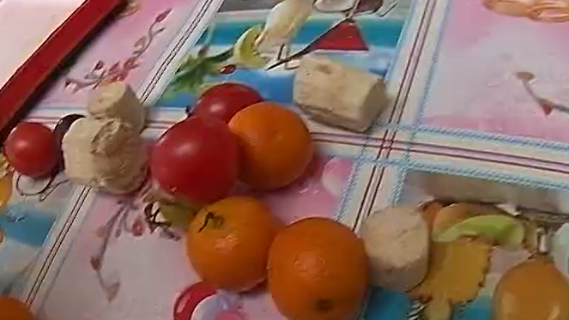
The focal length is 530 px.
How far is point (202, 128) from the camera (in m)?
0.179
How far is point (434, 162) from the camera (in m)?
0.215
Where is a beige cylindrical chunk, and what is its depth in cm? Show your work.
Position in the image: (340, 95)
Edge pixels: (294, 79), (381, 109)
Span in the image = sqrt((381 - 294)^2 + (109 - 79)^2) = 92 px
Physical span ≈ 3.9 cm
Distance from the camera = focal length * physical span / span in the image = 530 * 3.9 / 92 = 22.5 cm
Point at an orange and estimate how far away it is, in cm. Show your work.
Position in the image: (316, 265)
Edge pixels: (267, 272), (367, 272)
Span in the image = 367 - 267 = 100 px
Physical span ≈ 3.3 cm
Distance from the camera = focal length * physical span / span in the image = 530 * 3.3 / 100 = 17.5 cm
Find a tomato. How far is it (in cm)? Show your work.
Position in the image: (196, 161)
Edge pixels: (194, 117), (194, 203)
Span in the image = 203 - 117 = 86 px
Physical span ≈ 3.1 cm
Distance from the camera = focal length * physical span / span in the image = 530 * 3.1 / 86 = 19.1 cm
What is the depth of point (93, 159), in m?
0.213
